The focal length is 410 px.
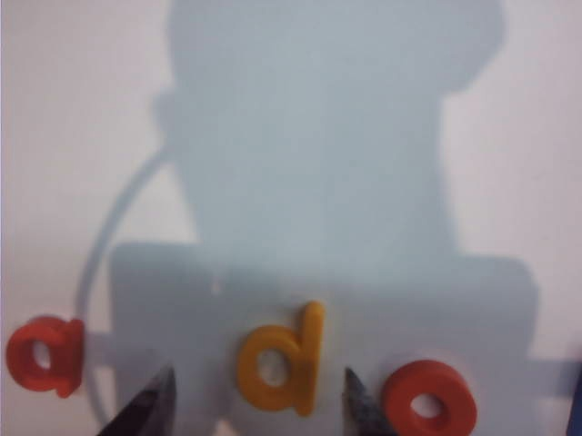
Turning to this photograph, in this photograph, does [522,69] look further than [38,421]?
No

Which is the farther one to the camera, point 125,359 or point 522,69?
point 125,359

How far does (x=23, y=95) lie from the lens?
113 mm

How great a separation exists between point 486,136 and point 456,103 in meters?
0.011

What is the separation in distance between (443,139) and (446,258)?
0.031 m

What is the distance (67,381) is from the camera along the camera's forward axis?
12.2 centimetres

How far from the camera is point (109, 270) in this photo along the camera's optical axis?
11.9 centimetres

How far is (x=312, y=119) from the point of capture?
0.353 feet

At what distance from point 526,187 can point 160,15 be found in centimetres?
10.3

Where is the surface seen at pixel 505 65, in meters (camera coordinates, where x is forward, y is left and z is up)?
(0.102, -0.051, 0.037)

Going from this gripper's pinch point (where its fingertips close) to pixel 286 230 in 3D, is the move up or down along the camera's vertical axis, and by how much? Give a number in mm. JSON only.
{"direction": "up", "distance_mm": 33}

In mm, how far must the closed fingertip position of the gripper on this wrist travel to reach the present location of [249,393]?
26

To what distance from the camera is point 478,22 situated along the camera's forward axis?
101mm

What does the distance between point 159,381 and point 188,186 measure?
5.0 cm

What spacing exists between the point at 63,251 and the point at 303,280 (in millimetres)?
70

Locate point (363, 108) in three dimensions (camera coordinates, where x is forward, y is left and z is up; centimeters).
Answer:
(10.6, -1.7, 2.8)

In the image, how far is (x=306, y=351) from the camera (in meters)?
0.114

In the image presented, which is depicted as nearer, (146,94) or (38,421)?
(146,94)

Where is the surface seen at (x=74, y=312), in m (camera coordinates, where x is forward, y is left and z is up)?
(0.122, 0.065, -0.028)

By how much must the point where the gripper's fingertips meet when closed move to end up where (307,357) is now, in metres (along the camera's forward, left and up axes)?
(0.019, -0.012, -0.002)

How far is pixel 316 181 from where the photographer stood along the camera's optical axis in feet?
0.362

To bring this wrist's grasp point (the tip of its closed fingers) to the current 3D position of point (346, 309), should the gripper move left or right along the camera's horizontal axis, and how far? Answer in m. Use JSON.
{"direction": "right", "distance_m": 0.023}

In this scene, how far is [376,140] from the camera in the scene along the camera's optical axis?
107 mm

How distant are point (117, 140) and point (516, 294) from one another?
0.378 ft

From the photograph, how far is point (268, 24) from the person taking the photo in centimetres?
10.5
